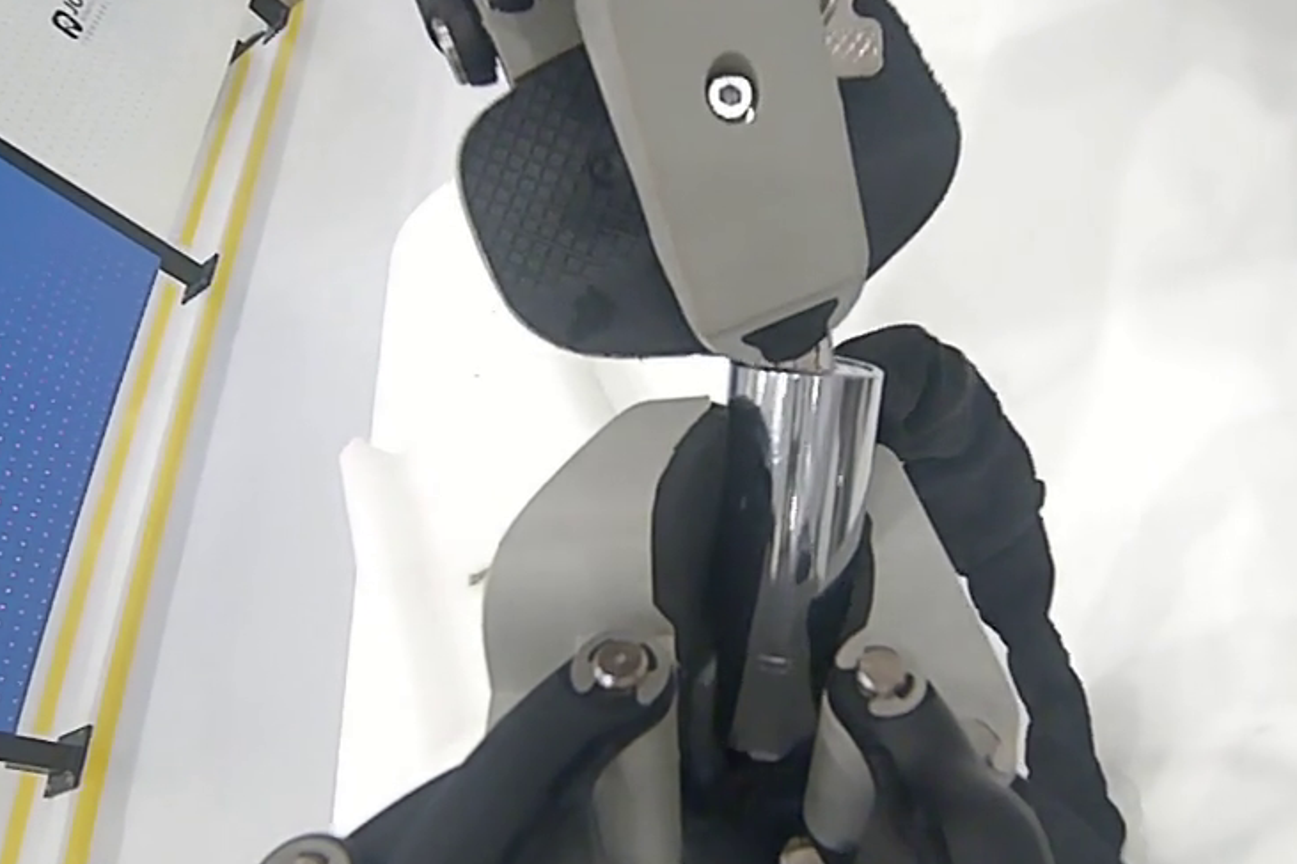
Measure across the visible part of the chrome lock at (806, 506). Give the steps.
Actual size ≈ 4.7 cm
Edges: (806, 355), (808, 739)
Size in the image = √((808 − 806)² + (739 − 355)²) = 384 px
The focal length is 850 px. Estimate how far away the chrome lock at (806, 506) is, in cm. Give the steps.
Depth = focal length × actual size ÷ size in the image = 850 × 4.7 ÷ 384 = 10.4 cm
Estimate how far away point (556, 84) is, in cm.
9.9
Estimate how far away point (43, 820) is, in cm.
183.4
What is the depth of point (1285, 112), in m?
0.353
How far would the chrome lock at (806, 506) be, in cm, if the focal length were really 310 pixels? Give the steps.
Depth = focal length × actual size ÷ size in the image = 310 × 4.7 ÷ 384 = 3.8 cm
